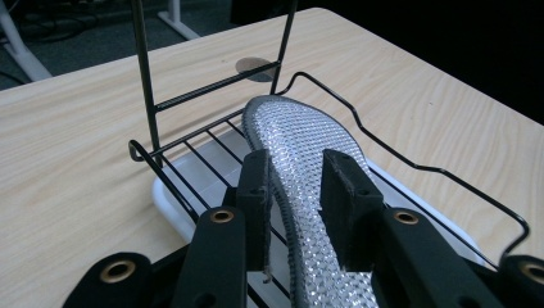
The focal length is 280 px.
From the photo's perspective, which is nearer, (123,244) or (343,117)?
(123,244)

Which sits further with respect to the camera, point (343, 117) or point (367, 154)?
point (343, 117)

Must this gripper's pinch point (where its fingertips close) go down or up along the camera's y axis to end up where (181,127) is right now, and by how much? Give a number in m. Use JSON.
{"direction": "up", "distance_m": 0.030}

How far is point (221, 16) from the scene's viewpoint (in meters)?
1.867

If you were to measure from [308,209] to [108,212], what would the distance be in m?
0.128

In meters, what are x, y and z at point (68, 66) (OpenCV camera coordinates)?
(-0.925, -0.401, 1.255)

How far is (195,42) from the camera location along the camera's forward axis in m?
0.325

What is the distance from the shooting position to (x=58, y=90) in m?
0.232

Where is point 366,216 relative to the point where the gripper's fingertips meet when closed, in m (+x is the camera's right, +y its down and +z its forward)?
(0.016, 0.010, -0.037)

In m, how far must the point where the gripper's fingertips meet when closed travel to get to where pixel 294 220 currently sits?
0.022

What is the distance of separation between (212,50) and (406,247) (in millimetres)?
311

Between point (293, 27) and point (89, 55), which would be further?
point (89, 55)

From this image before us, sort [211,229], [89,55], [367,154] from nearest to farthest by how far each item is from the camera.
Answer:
[211,229], [367,154], [89,55]

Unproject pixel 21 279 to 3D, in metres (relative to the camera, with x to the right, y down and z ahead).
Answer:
(-0.128, 0.064, 0.142)

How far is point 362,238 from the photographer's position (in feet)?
0.257

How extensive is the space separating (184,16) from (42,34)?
2.477 ft

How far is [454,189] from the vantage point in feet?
0.826

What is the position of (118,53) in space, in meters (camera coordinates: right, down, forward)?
(-0.770, -0.507, 1.388)

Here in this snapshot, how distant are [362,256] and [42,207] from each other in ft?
0.613

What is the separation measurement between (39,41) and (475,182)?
69.75 inches

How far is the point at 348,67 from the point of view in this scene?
0.361 metres

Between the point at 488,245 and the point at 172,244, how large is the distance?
9.33 inches

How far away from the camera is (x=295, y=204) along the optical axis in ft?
0.420

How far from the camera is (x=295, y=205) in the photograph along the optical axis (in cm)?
12.8

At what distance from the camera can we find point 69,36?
1.391m

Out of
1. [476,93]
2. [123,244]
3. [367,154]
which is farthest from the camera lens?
[476,93]

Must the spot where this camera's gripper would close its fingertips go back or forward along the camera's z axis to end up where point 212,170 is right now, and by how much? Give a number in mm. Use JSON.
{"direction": "forward", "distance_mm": 74}
